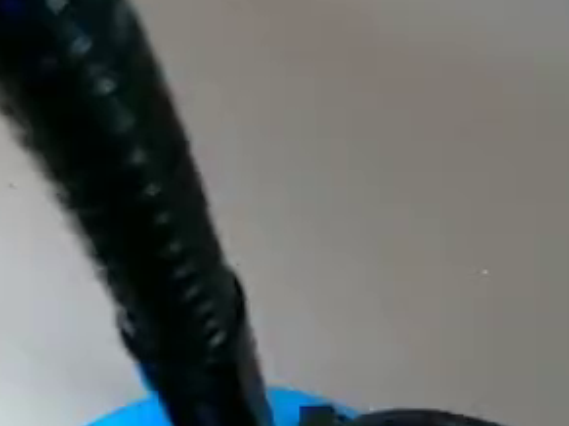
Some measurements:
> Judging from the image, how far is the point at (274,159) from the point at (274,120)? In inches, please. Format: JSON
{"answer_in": 0.6}
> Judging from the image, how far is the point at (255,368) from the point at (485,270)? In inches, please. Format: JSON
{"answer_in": 5.5}
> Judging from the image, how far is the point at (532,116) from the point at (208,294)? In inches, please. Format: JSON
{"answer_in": 7.4}
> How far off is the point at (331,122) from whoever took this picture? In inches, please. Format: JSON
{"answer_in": 9.6}
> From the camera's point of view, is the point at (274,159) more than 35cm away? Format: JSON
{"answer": false}
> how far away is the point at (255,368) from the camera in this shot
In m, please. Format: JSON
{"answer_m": 0.085}
